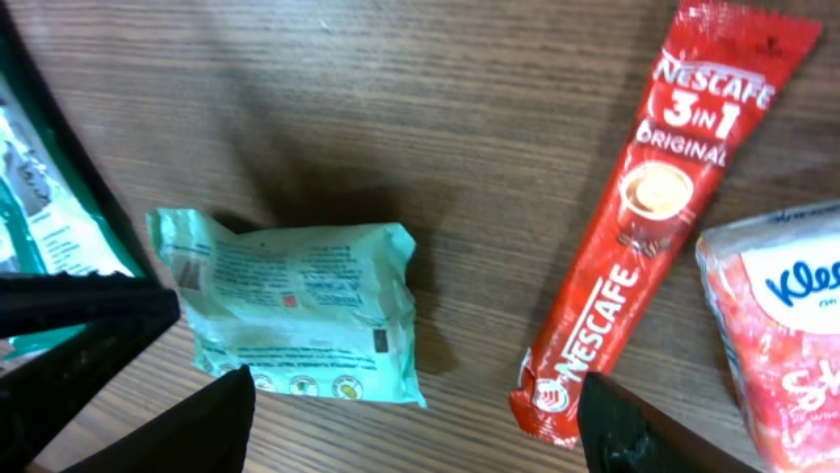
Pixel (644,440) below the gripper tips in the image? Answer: Yes.
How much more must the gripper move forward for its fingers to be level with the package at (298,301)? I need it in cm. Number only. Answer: 6.5
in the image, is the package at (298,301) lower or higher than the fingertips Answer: Higher.
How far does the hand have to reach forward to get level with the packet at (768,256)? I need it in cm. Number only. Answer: 2.6
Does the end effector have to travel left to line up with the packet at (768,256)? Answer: No.
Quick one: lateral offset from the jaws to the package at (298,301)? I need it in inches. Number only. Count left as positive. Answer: 1.8
